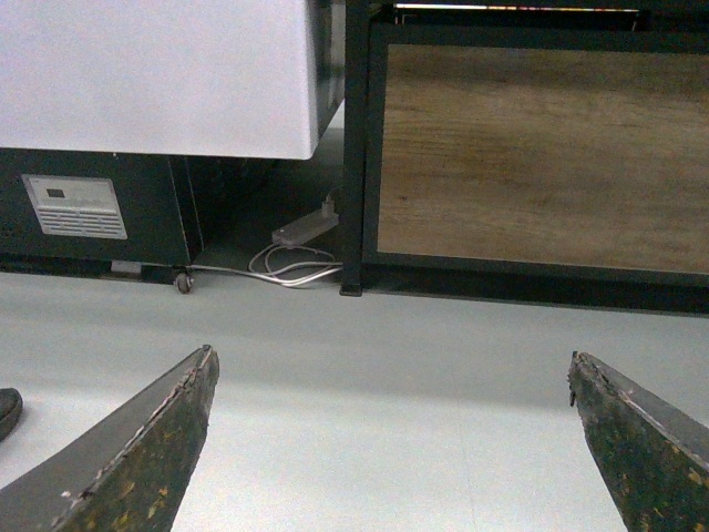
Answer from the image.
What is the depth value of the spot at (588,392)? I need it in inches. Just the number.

3.6

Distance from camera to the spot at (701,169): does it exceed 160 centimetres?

no

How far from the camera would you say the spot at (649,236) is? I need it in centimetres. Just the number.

85.5

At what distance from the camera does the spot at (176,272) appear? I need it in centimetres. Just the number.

105.0

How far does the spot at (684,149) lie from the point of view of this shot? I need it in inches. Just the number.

30.2

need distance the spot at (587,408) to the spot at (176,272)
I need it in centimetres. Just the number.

106.7

